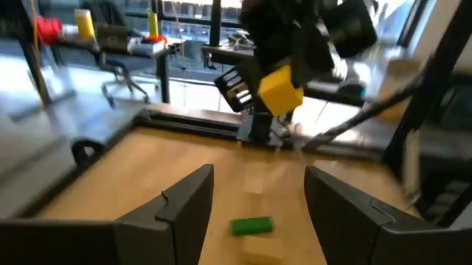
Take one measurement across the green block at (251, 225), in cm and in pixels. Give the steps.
Physical size ~ 7.3 cm
Opposite edges: (231, 228), (272, 224)
Size in pixels = sqrt((272 - 231)**2 + (228 - 224)**2) = 41 px
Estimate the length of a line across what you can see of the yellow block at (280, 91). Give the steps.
Physical size ~ 3.6 cm
Opposite edges: (263, 102), (292, 85)
Size in pixels = sqrt((292 - 263)**2 + (102 - 85)**2) = 34 px
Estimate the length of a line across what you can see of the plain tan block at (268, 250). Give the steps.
Physical size ~ 6.3 cm
Opposite edges: (243, 250), (282, 250)
Size in pixels = 282 - 243 = 39 px
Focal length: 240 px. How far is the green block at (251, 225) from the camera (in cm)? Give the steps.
Distance from the camera = focal length * physical size / size in pixels = 240 * 7.3 / 41 = 42.7 cm
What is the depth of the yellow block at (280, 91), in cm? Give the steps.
Distance from the camera = focal length * physical size / size in pixels = 240 * 3.6 / 34 = 25.4 cm
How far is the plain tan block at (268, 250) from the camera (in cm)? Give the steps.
Distance from the camera = focal length * physical size / size in pixels = 240 * 6.3 / 39 = 38.8 cm
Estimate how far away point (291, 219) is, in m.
0.464
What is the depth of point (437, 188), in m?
0.651
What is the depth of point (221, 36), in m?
1.149
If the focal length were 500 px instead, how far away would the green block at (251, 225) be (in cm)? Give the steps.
Distance from the camera = focal length * physical size / size in pixels = 500 * 7.3 / 41 = 89.0 cm
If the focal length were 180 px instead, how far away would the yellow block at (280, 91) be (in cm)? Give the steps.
Distance from the camera = focal length * physical size / size in pixels = 180 * 3.6 / 34 = 19.1 cm
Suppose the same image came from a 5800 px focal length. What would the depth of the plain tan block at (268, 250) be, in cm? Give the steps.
Distance from the camera = focal length * physical size / size in pixels = 5800 * 6.3 / 39 = 936.9 cm
